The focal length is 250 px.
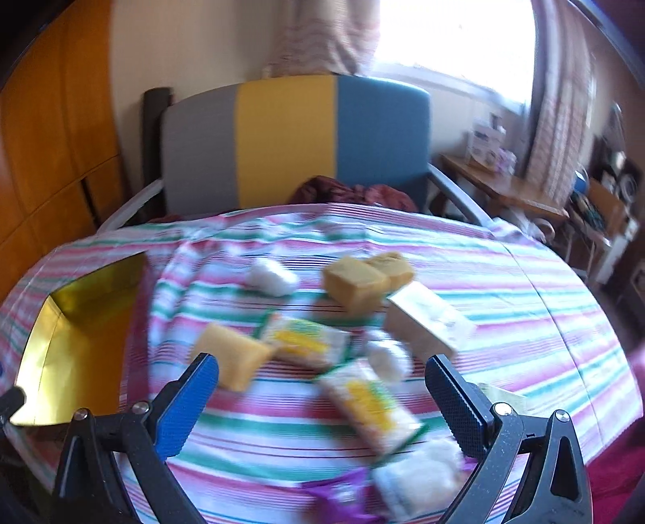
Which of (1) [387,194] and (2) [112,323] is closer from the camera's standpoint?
(2) [112,323]

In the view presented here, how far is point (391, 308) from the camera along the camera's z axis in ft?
0.878

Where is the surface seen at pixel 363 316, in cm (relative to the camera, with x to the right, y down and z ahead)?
(5.3, 4.2, 30.5)

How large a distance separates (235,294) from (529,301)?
1.565 feet

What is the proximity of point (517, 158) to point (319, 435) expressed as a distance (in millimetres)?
1611

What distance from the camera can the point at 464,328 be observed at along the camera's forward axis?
22.8 centimetres

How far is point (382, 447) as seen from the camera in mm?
171

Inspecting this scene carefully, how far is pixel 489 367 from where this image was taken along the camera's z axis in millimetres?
239

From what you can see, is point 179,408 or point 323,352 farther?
point 323,352

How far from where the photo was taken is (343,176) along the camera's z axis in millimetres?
858

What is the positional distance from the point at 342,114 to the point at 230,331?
851 millimetres

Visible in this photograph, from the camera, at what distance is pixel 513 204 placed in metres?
0.662

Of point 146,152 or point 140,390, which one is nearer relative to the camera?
point 140,390

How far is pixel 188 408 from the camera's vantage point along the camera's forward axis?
0.254ft

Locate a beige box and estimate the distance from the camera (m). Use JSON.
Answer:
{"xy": [427, 319], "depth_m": 0.239}

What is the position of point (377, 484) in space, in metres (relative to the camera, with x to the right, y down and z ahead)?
(0.044, 0.159, 0.143)

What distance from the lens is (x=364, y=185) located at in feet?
2.865

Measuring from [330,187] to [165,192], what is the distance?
777 millimetres
